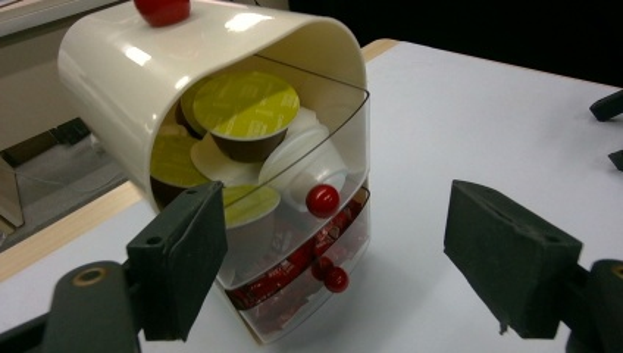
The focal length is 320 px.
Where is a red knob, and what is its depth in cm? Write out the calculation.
Location: (321, 200)
Opposite edges: (311, 212), (335, 188)
Size in the image = sqrt((335 - 311)^2 + (212 - 188)^2) = 34 px
Real size ≈ 1.7 cm
Depth = focal length * real size / size in the image = 320 * 1.7 / 34 = 16.0 cm
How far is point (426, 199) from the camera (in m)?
0.33
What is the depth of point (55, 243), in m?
0.38
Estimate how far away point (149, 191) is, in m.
0.10
